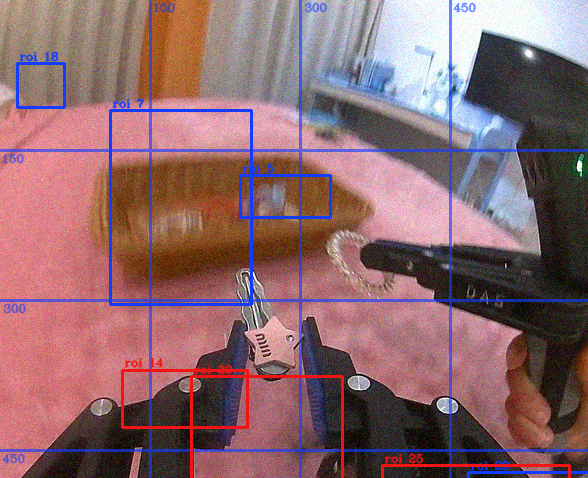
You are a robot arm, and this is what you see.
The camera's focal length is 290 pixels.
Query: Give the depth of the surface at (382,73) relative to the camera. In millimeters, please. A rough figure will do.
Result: around 1962 millimeters
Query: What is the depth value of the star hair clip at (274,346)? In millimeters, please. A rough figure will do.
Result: around 109 millimeters
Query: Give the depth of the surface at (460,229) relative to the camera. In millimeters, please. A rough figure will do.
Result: around 521 millimeters
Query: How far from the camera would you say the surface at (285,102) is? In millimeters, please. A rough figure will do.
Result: around 2093 millimeters
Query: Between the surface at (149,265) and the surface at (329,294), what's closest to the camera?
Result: the surface at (149,265)
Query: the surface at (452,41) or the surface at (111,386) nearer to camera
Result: the surface at (111,386)
